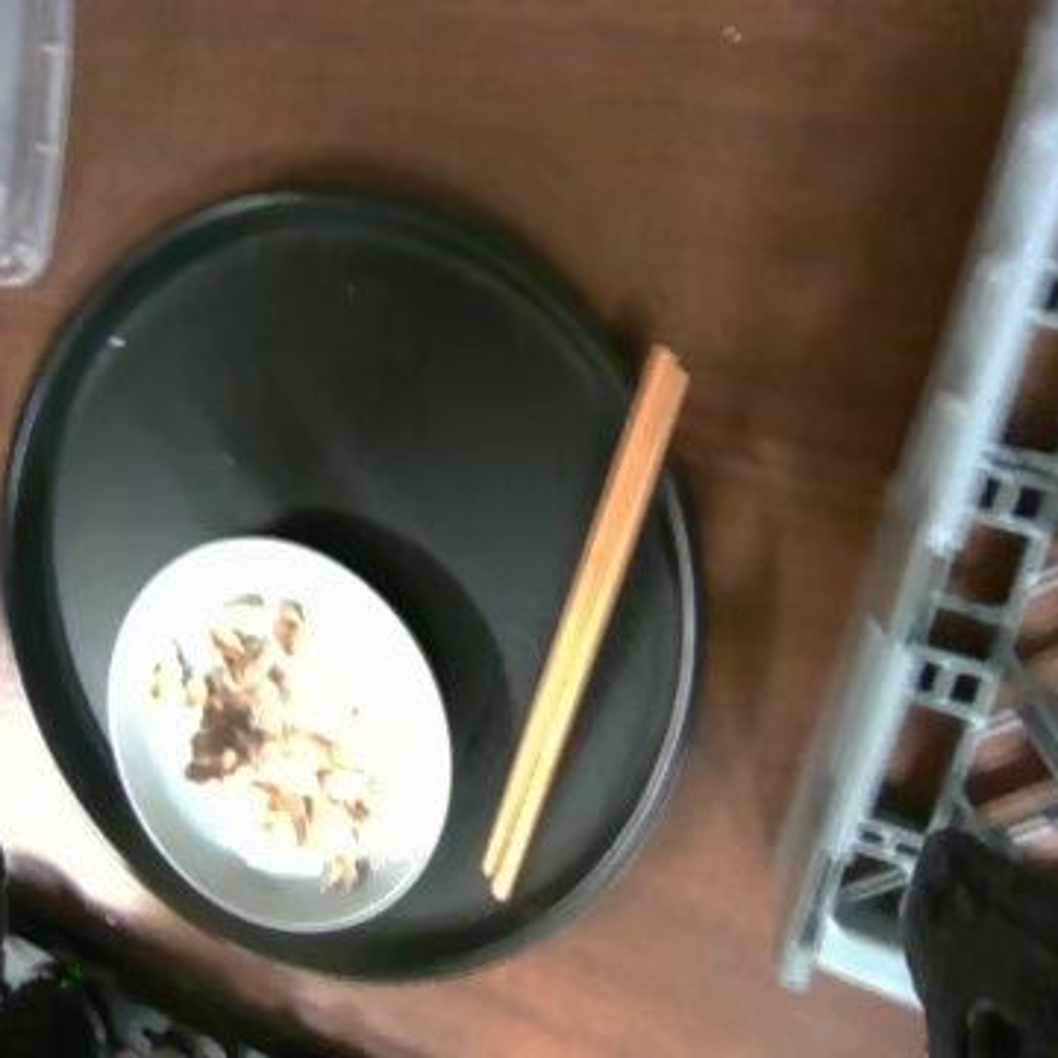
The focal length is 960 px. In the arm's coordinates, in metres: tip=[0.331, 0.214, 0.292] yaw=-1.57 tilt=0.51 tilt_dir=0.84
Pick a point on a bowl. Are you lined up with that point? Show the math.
Bowl: pixel (239, 865)
Going straight down, the gripper lands at: (751, 551)
Offset right in the image ≈ -0.235 m
Offset up in the image ≈ -0.169 m
Image right, in the arm's axes = (cos(yaw), sin(yaw)) = (cos(-1.57), sin(-1.57)) = (0.001, -1.000)
Image up, in the arm's axes = (-sin(yaw), cos(yaw)) = (1.000, 0.001)
Move = offset right · image right + offset up · image up = -0.235 · (0.001, -1.000) + (-0.169) · (1.000, 0.001) = (-0.169, 0.235) m
Target = tip + move = (0.331, 0.214) + (-0.169, 0.235) = (0.162, 0.449) m
Length of the move = √((-0.169)² + 0.235²) = 0.289 m
Lined up (within 0.02 m)? 0.289 ≥ 0.02, so no
